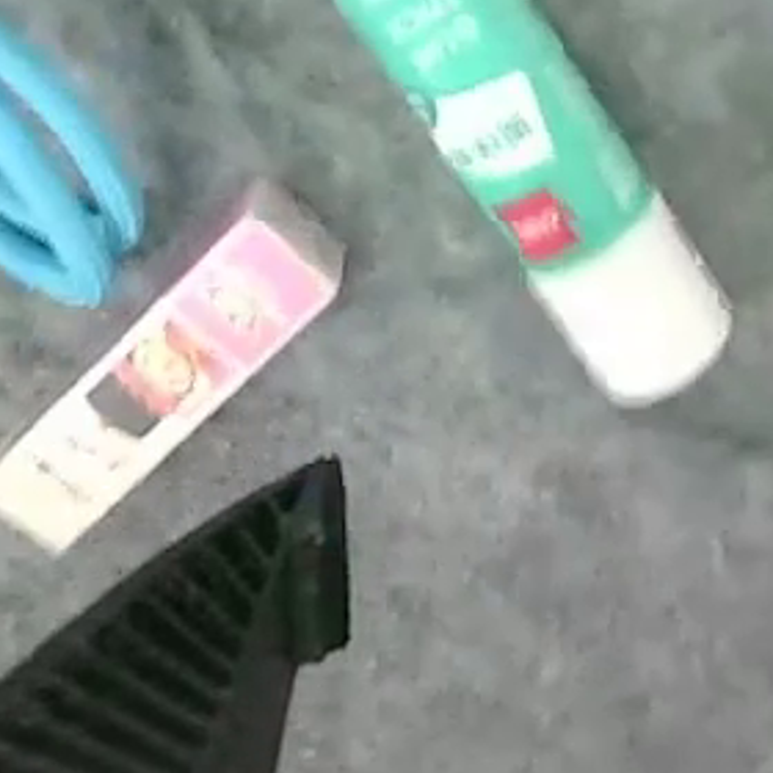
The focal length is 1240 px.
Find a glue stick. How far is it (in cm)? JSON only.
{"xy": [487, 92], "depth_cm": 14.7}
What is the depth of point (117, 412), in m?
0.168
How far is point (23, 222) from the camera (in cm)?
16.3
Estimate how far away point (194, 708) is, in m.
0.096
